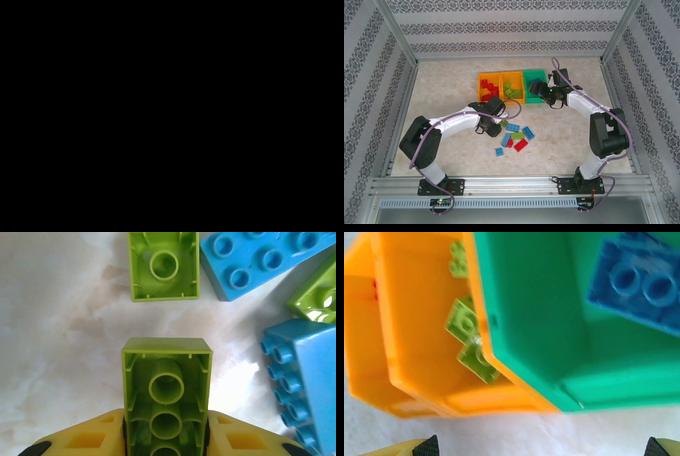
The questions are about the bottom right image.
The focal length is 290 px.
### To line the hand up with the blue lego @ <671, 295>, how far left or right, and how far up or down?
5.4 centimetres to the right, then 3.9 centimetres up

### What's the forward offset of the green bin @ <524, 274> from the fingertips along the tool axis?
9.2 centimetres

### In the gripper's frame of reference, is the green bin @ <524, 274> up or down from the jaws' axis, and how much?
3.7 centimetres up

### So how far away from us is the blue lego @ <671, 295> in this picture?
11.9 centimetres

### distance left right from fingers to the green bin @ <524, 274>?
0.8 centimetres to the left

